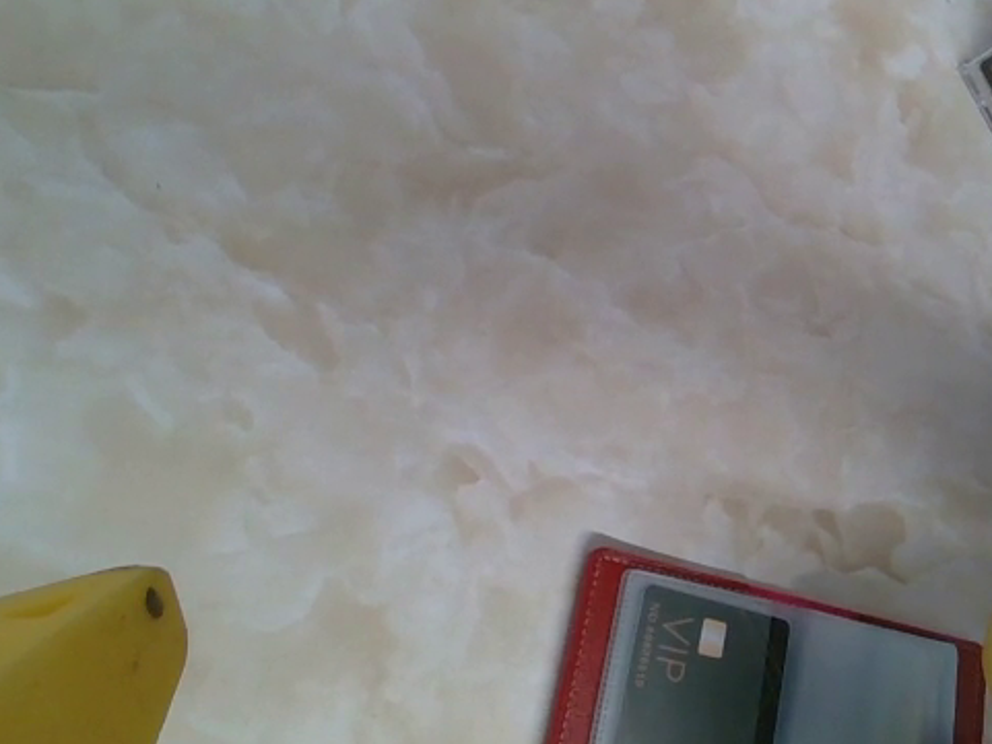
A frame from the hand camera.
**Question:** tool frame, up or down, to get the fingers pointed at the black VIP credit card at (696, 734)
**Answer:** down

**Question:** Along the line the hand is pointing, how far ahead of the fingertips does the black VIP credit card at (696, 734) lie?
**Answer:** 4 in

